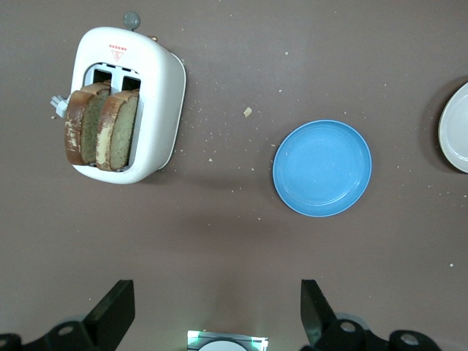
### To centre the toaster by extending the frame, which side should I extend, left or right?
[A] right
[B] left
B

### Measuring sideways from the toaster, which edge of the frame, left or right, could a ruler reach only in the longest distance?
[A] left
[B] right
B

